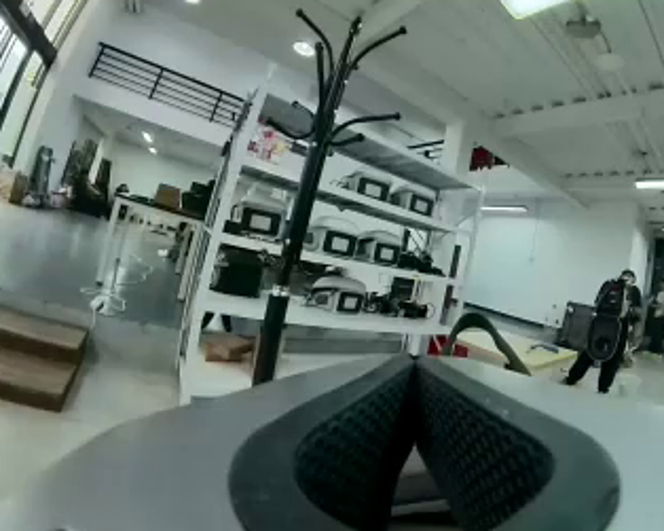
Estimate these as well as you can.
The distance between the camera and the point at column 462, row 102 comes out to 9.2 ft.
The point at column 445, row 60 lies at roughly 7.5 ft from the camera.
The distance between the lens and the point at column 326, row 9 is 6.7 ft.
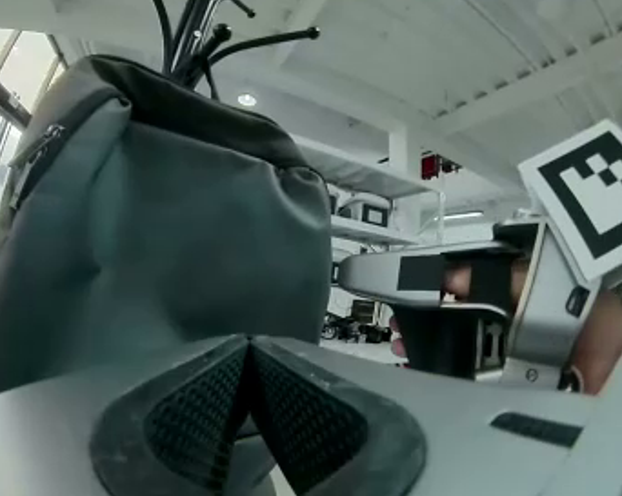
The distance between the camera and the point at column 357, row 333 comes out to 6.6 ft.
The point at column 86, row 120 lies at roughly 0.4 ft from the camera.
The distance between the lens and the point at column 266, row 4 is 4.9 ft.
